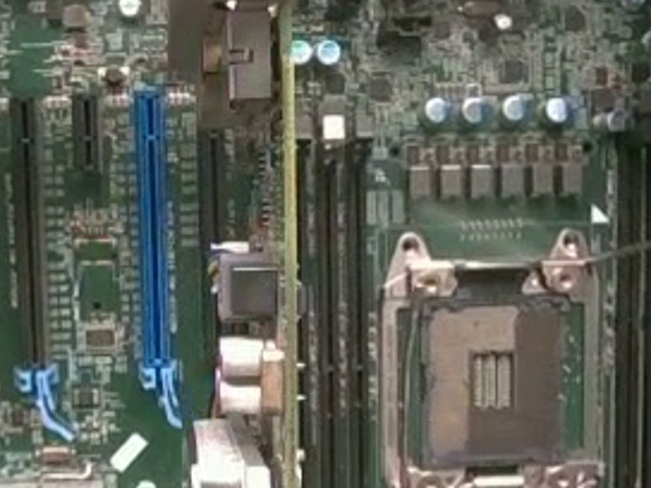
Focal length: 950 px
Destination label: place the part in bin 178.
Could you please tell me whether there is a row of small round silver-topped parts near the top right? Yes, there is a row of them near the top right.
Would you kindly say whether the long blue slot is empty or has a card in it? It is empty.
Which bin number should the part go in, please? Bin 178.
Please compute the straight-line distance between the processor socket seen at (491,374) and the green motherboard seen at (68,340). Use a full sentence. The processor socket seen at (491,374) and the green motherboard seen at (68,340) sit about 147 mm from each other.
How far is the processor socket seen at (491,374) from where the picture was taken? Use a full sentence. Along the camera's viewing axis, the processor socket seen at (491,374) is 337 mm out.
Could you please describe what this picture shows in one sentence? It shows a close view of a green computer circuit board with a metal-framed processor socket on the right, long expansion slots on the left, and a board standing edge-on between them.
